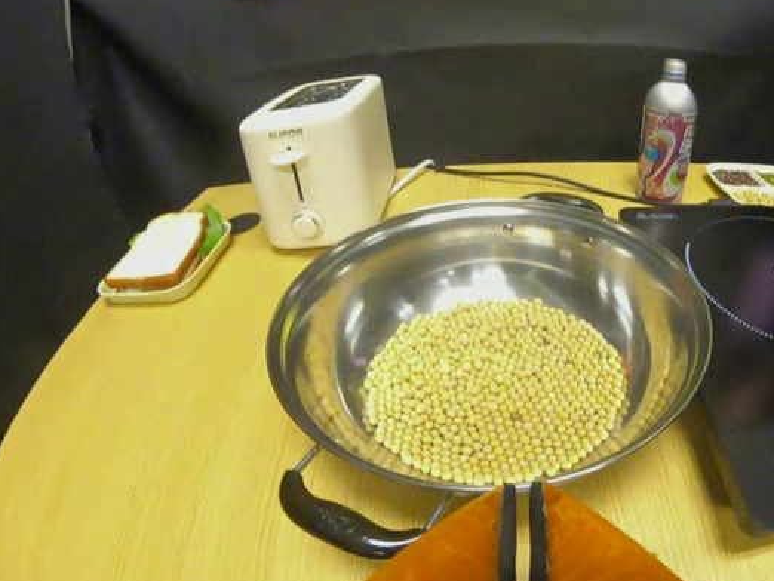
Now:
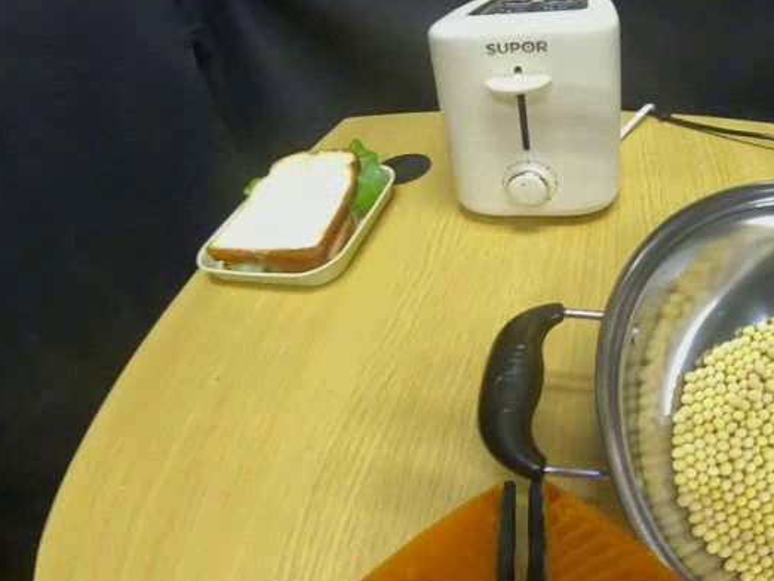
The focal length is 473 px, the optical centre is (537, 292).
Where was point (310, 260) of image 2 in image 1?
[171, 282]
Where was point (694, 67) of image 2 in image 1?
[472, 124]
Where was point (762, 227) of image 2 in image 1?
[423, 240]
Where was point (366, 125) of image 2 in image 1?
[222, 192]
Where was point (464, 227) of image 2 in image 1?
[273, 257]
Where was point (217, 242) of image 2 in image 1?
[111, 275]
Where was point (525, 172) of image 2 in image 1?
[301, 216]
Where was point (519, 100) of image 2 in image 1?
[292, 168]
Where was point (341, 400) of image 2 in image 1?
[186, 364]
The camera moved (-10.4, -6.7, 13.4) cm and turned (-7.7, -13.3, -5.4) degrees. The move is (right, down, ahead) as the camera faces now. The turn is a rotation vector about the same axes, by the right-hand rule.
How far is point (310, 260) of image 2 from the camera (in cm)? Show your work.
Same point in image 1: (171, 282)
Lens distortion: too large to triangulate
Depth by eye ≈ 28.0 cm
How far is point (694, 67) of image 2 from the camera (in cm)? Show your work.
Same point in image 1: (472, 124)
Lens distortion: too large to triangulate
Depth by eye ≈ 48.9 cm
